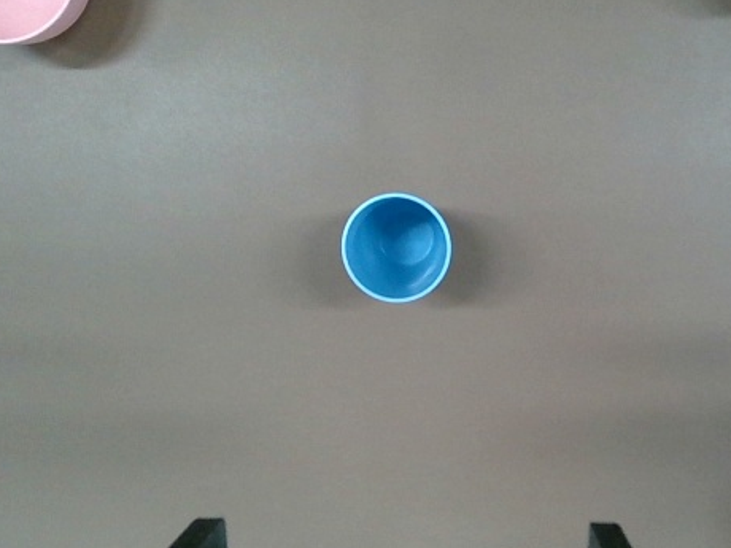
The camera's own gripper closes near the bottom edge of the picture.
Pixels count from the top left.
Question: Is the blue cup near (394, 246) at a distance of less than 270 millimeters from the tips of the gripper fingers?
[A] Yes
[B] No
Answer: B

